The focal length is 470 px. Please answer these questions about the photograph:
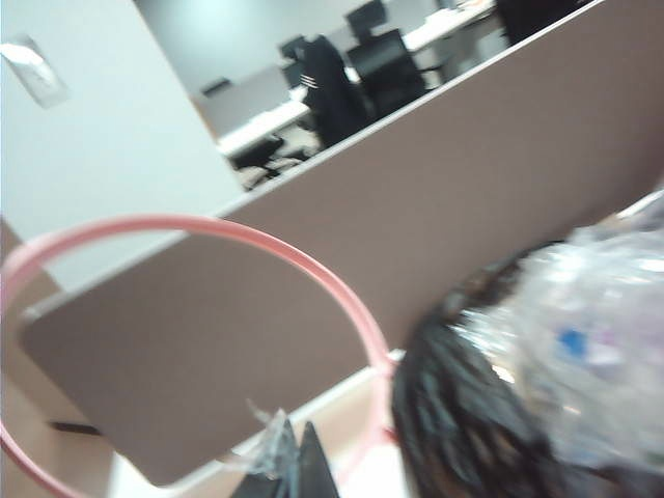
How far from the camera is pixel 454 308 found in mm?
347

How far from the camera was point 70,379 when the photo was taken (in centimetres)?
58.1

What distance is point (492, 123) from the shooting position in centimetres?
63.8

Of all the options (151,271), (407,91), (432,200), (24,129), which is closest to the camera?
(151,271)

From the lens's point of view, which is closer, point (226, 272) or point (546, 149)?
point (226, 272)

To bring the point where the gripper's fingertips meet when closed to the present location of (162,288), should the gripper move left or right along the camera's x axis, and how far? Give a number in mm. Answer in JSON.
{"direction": "left", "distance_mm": 210}

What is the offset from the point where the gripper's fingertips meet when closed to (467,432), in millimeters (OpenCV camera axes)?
(74, 55, 147)

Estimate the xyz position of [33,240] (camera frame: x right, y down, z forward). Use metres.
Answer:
(-1.050, -0.035, 1.618)

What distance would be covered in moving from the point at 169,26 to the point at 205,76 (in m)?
0.482

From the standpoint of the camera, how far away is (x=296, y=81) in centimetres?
417.8

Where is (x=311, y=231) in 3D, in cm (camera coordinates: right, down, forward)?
(-3.8, -2.4, 61.3)

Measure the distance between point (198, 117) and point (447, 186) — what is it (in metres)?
1.820

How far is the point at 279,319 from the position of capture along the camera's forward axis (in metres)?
0.641

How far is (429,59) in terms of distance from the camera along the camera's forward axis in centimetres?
360.1

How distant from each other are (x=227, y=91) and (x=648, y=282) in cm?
437.7

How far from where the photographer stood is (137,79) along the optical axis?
1979 mm

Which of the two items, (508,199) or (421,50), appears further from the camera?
(421,50)

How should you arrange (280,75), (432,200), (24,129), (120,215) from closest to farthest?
(432,200) < (24,129) < (120,215) < (280,75)

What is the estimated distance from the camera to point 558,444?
0.706ft

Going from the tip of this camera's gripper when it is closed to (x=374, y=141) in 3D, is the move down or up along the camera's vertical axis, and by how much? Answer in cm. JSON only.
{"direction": "up", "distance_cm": 17.6}

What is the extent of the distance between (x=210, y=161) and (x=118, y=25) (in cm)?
64.6

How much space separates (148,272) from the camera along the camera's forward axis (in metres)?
0.570

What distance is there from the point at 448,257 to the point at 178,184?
1653mm

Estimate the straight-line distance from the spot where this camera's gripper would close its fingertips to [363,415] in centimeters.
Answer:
61.5

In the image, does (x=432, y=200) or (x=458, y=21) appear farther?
(x=458, y=21)

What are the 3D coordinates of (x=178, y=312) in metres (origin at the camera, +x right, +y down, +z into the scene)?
(-0.204, 0.079, 0.596)

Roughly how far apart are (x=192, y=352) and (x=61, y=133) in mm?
1488
